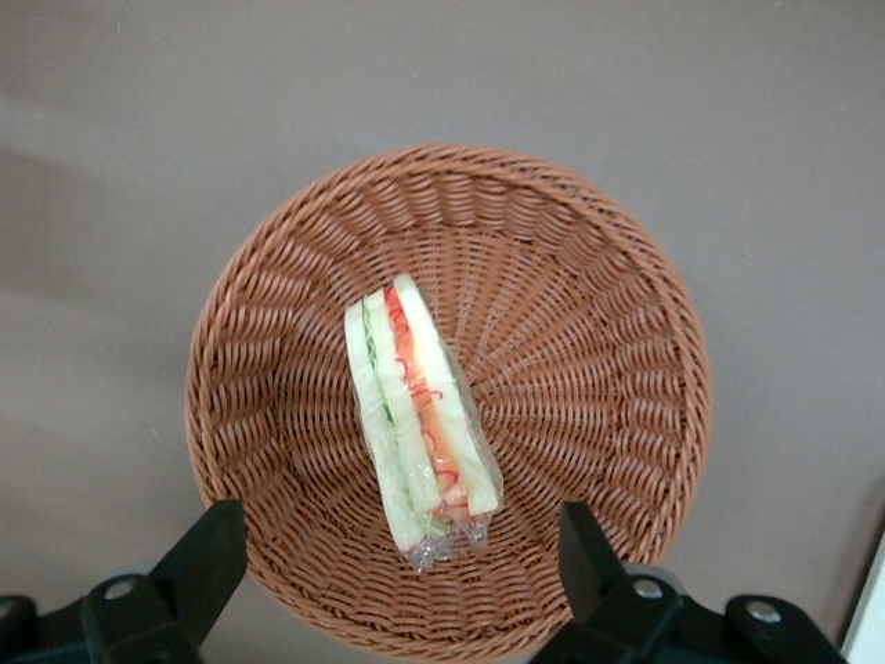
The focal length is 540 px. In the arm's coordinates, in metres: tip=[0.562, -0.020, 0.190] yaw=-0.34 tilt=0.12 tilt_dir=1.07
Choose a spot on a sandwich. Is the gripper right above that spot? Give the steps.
Sandwich: at (419, 415)
Spot straight below the gripper: (415, 449)
Offset right in the image ≈ 0.002 m
Offset up in the image ≈ 0.012 m
Image right, in the arm's axes = (cos(yaw), sin(yaw)) = (cos(-0.34), sin(-0.34)) = (0.943, -0.333)
Image up, in the arm's axes = (-sin(yaw), cos(yaw)) = (0.333, 0.943)
Move = offset right * image right + offset up * image up = 0.002 * (0.943, -0.333) + 0.012 * (0.333, 0.943) = (0.006, 0.011) m
Goal = tip + move = (0.562, -0.020) + (0.006, 0.011) = (0.568, -0.009) m
Length of the move = sqrt(0.006^2 + 0.011^2) = 0.013 m
Lined up (within 0.02 m)? 0.013 < 0.02, so yes
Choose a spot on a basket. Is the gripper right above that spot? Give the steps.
Basket: at (609, 291)
Spot straight below the gripper: (415, 449)
Offset right in the image ≈ 0.114 m
Offset up in the image ≈ 0.072 m
Image right, in the arm's axes = (cos(yaw), sin(yaw)) = (cos(-0.34), sin(-0.34)) = (0.943, -0.333)
Image up, in the arm's axes = (-sin(yaw), cos(yaw)) = (0.333, 0.943)
Move = offset right * image right + offset up * image up = 0.114 * (0.943, -0.333) + 0.072 * (0.333, 0.943) = (0.131, 0.030) m
Goal = tip + move = (0.562, -0.020) + (0.131, 0.030) = (0.693, 0.010) m
Length of the move = sqrt(0.131^2 + 0.030^2) = 0.134 m
Lined up (within 0.02 m)? 0.134 >= 0.02, so no
